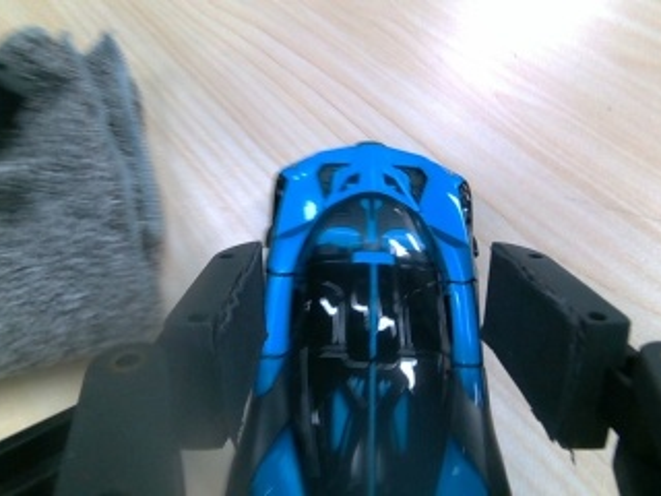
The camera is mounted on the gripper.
**Question:** From where this photo was taken, how far away is the car at pixel (370, 300)?
**Answer:** 11.5 cm

**Question:** Compare the depth of the point at (635, 60) and the point at (38, 129). Which is farther?
**Answer:** the point at (635, 60)

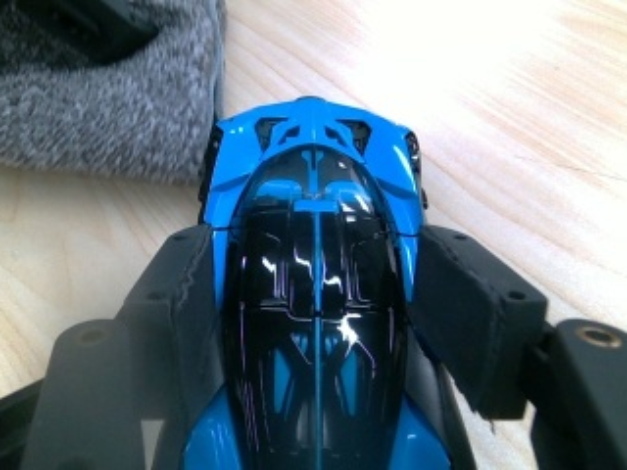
**Question:** From where this photo was taken, how far away is the grey cloth at pixel (57, 108)?
**Answer:** 12.8 cm

**Question:** Compare the depth of the point at (516, 304) and the blue toy car at pixel (314, 167). Which is farther?
**Answer:** the blue toy car at pixel (314, 167)

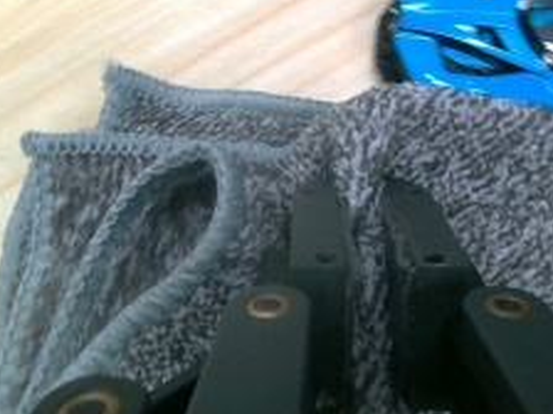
**Question:** From where this photo was taken, how far away is the grey knitted cloth at pixel (475, 188)?
**Answer:** 9.2 cm

**Question:** Compare the depth of the point at (107, 331) and the point at (132, 99). Which is farther?
**Answer:** the point at (132, 99)

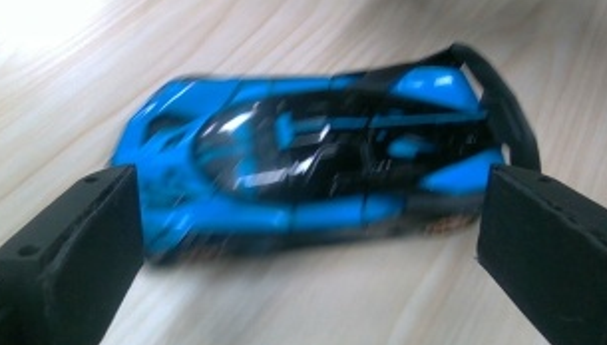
**Question:** From where this photo was taken, how far away is the car at pixel (315, 148)?
**Answer:** 14.2 cm

**Question:** Compare the depth of the point at (526, 158) and the point at (88, 190). Which is farther?
**Answer:** the point at (526, 158)

